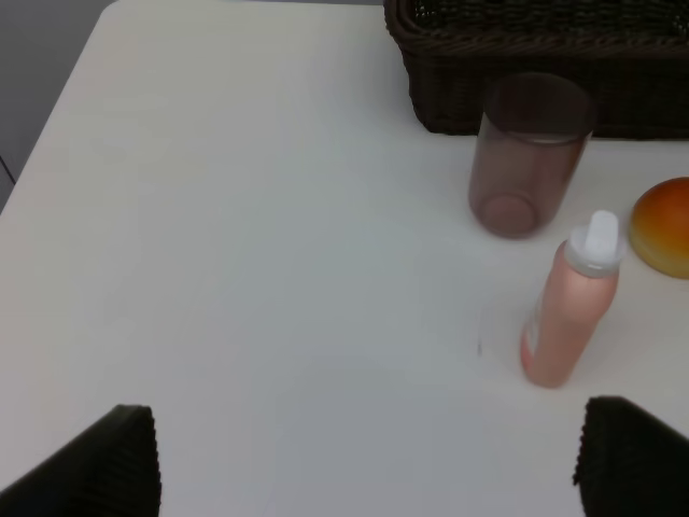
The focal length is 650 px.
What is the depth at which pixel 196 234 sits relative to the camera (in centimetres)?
47.4

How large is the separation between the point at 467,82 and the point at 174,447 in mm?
320

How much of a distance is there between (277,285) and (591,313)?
8.08 inches

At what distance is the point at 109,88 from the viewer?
0.568 m

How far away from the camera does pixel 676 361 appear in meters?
0.414

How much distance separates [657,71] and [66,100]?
463 mm

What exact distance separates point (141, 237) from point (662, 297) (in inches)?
14.25

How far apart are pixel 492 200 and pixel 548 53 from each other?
4.17 inches

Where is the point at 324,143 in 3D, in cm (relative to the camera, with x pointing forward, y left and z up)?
(52.6, 1.4, 9.1)

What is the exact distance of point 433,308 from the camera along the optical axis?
0.437 m

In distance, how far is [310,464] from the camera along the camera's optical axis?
377 millimetres

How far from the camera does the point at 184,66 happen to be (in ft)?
1.919

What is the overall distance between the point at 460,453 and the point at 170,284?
0.219 meters

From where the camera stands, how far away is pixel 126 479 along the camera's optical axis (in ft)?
0.320

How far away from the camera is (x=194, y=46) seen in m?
0.600

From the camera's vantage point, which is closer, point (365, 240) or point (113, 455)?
point (113, 455)

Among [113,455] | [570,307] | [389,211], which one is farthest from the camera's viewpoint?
[389,211]

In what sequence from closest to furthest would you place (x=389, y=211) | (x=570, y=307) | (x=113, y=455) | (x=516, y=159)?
(x=113, y=455)
(x=570, y=307)
(x=516, y=159)
(x=389, y=211)

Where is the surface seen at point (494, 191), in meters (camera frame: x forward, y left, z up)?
(0.438, -0.102, 0.044)

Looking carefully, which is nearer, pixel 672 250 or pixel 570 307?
pixel 570 307

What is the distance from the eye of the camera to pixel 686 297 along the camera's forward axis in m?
0.441

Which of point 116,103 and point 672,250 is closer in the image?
point 672,250

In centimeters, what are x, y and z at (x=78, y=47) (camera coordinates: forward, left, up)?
(72.5, 29.0, 22.9)
